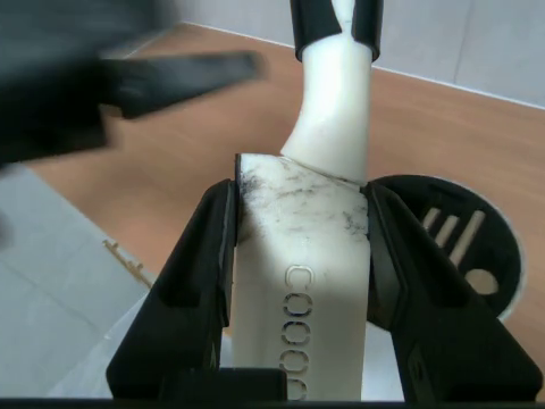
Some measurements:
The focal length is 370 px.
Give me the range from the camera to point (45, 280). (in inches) 40.7 inches or so.
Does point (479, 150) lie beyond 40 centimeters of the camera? yes
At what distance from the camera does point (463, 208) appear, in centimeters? That's 30.5 centimeters.
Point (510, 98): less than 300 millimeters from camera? no
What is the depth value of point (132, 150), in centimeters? 76.2 centimeters from the camera.
